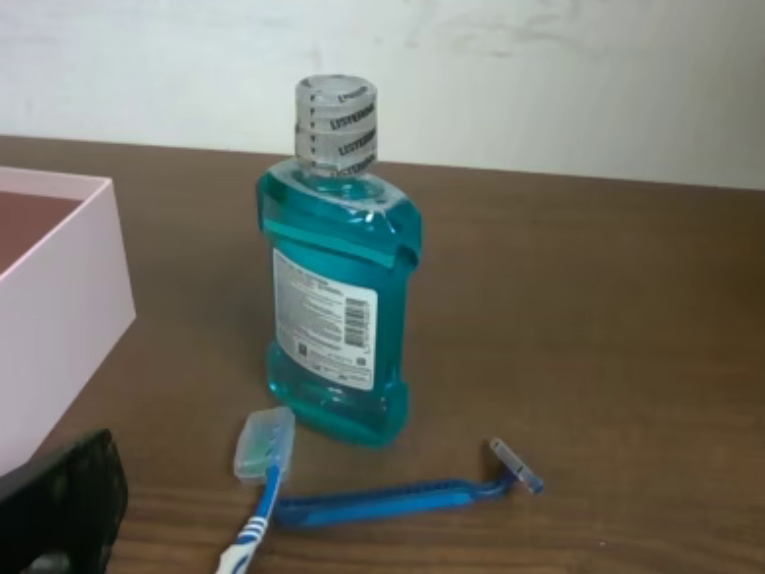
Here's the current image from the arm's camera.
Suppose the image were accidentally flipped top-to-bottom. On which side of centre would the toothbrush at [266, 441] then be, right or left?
left

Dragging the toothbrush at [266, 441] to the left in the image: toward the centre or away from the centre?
away from the centre

